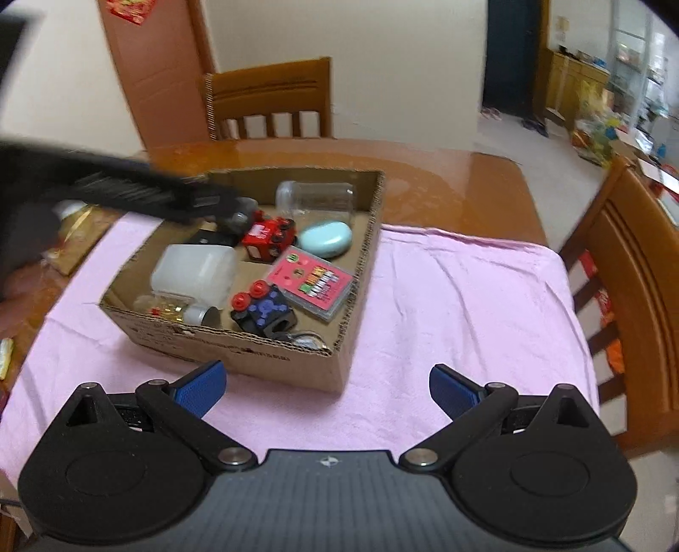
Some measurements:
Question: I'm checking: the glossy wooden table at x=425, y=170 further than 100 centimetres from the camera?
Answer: nope

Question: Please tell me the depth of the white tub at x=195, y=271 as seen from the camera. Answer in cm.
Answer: Around 29 centimetres.

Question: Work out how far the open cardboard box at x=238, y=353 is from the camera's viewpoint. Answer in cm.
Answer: I'd estimate 24 centimetres.

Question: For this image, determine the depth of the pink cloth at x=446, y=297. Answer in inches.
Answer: Estimated at 12 inches.

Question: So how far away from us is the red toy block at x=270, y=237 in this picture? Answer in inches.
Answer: Around 13 inches.

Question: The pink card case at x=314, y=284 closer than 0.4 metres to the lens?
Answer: yep

